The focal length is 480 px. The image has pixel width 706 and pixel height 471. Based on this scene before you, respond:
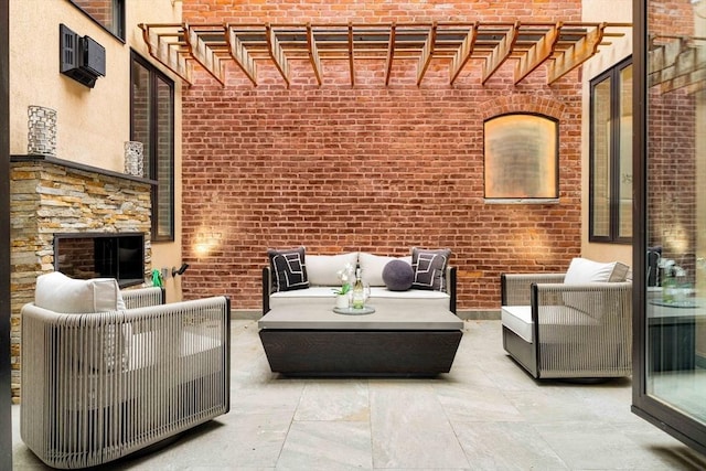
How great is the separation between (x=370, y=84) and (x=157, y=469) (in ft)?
15.8

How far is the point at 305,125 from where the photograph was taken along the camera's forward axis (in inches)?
232

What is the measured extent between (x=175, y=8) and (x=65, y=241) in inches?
137

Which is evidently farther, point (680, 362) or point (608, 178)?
point (608, 178)

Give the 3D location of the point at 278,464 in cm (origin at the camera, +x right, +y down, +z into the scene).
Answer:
(-35, 107, 226)

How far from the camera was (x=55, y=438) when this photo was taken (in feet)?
6.85

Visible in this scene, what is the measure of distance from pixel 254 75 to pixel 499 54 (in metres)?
2.76

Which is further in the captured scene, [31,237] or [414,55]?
[414,55]

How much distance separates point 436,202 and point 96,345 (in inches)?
174

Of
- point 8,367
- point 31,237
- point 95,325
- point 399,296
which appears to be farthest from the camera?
point 399,296

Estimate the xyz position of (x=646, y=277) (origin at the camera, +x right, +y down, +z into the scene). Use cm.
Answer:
(152, 22, 249)

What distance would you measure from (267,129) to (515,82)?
304 centimetres

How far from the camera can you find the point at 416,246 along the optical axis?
5883mm

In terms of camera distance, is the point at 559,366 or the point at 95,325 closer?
the point at 95,325

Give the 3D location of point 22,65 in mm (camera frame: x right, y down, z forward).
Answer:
(-2198, -1130, 3203)

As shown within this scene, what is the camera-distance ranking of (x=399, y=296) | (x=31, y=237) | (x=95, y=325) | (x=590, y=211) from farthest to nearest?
(x=590, y=211) > (x=399, y=296) > (x=31, y=237) > (x=95, y=325)

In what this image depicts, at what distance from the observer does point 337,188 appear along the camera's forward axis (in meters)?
5.90

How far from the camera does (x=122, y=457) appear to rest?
227 cm

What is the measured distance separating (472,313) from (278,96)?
3.55 metres

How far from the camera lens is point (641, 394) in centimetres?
252

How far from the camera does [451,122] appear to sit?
585cm

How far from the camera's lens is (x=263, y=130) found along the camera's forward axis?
19.3ft

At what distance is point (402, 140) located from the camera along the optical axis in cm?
587
